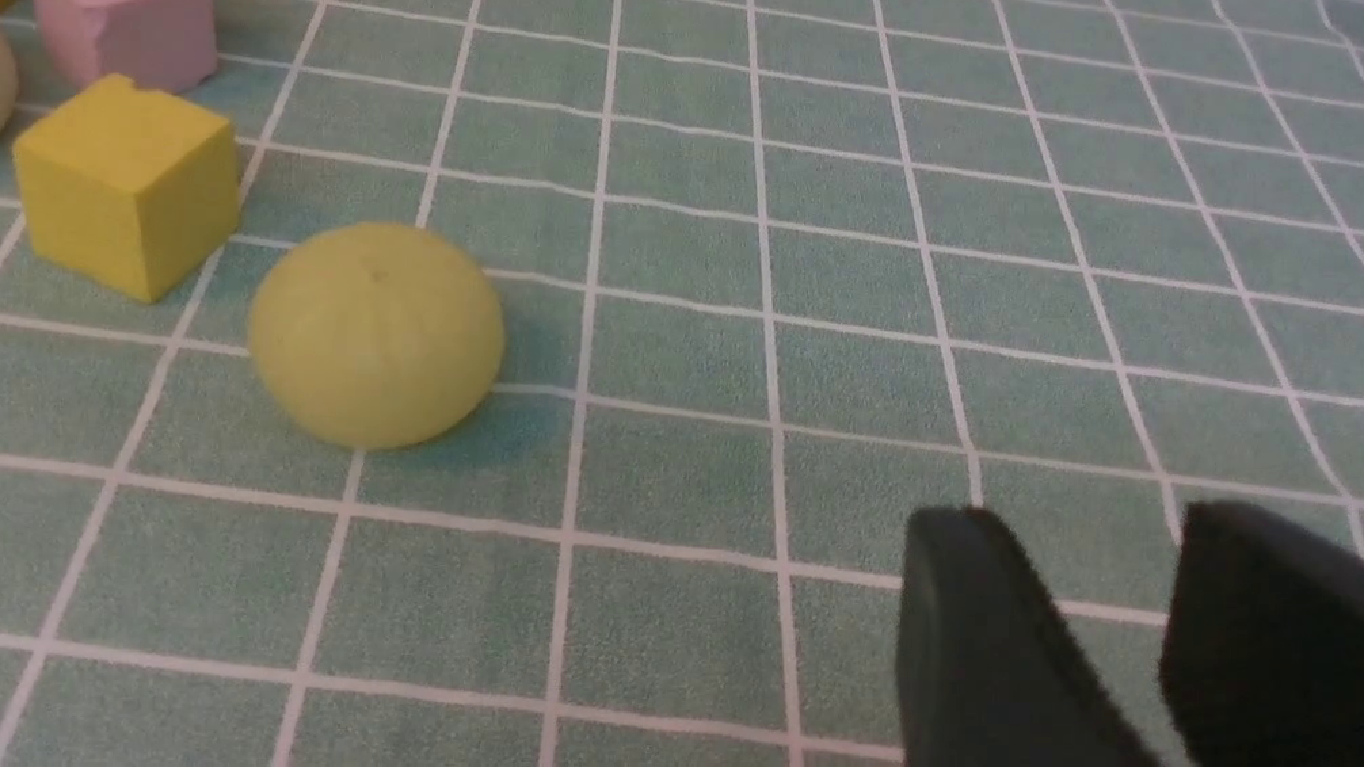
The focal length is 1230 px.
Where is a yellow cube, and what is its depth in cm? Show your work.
Position in the image: (125, 161)
Endpoints: (19, 137), (233, 231)
Size in pixels = √((233 − 19)² + (231 − 137)²) = 234 px
Actual size ≈ 5.4 cm
Depth = focal length × actual size ÷ size in pixels = 1230 × 5.4 ÷ 234 = 28.4 cm
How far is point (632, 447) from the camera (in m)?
0.29
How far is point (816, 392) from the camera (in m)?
0.31
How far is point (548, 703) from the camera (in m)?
0.24
